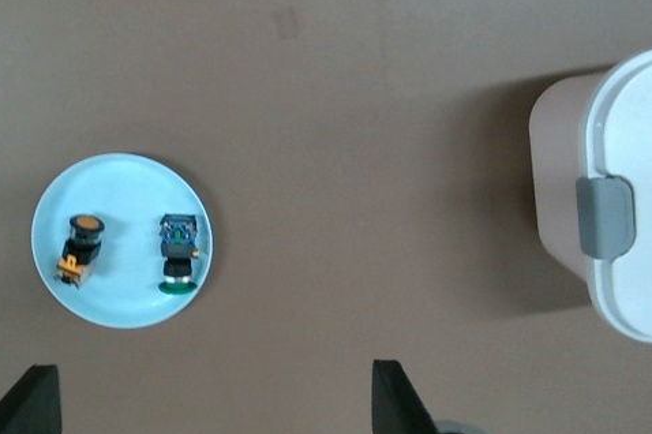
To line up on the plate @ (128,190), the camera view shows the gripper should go up.
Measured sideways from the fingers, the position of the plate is 11.8 cm to the left.
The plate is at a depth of 54.3 cm.
